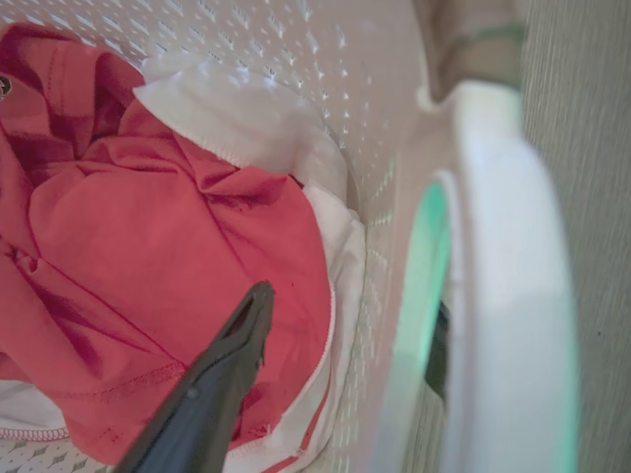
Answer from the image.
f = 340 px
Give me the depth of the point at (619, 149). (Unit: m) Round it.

0.18

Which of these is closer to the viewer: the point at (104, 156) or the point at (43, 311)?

point at (43, 311)

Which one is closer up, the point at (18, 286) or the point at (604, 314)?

point at (18, 286)

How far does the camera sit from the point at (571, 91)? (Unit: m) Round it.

0.18

